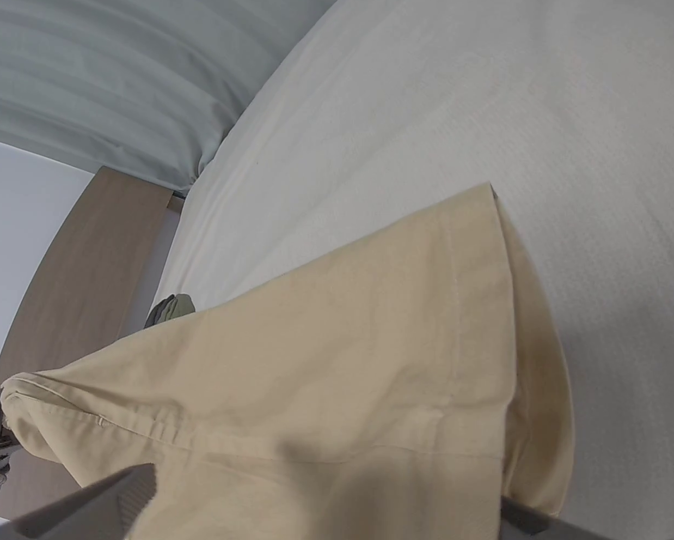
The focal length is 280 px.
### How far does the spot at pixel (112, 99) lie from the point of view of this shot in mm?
872 mm.

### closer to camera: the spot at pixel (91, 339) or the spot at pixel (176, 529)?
The spot at pixel (176, 529).

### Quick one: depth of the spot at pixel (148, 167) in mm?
1155 mm.

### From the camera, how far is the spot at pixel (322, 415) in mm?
119 mm.

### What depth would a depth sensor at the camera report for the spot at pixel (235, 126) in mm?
1029 mm.

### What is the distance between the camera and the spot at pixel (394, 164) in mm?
195 mm.

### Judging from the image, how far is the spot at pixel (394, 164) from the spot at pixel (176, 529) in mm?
266 mm.

